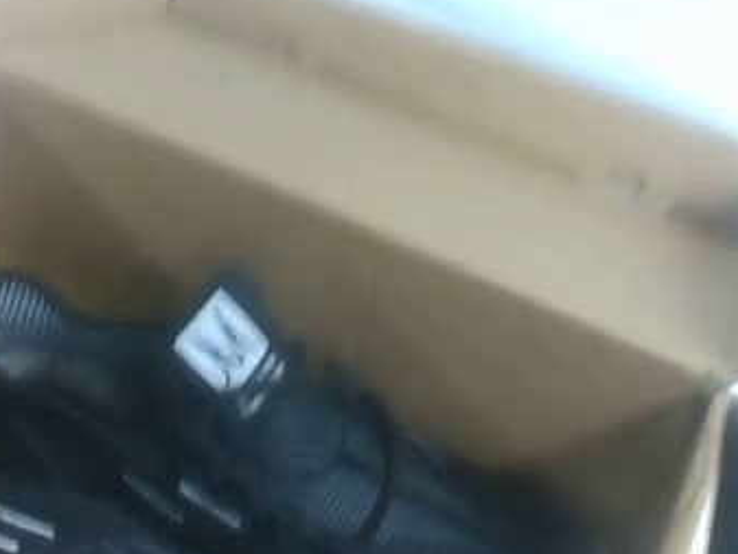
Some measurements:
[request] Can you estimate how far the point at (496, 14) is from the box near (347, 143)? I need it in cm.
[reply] About 22.0 cm
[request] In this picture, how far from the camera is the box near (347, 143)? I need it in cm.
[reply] About 55.2 cm
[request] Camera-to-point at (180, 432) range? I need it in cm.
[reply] About 46.9 cm
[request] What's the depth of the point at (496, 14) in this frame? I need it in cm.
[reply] About 73.6 cm
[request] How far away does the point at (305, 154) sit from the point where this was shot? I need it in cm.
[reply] About 51.6 cm
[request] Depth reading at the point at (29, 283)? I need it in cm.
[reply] About 47.7 cm
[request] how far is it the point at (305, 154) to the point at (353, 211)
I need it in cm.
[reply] About 4.1 cm
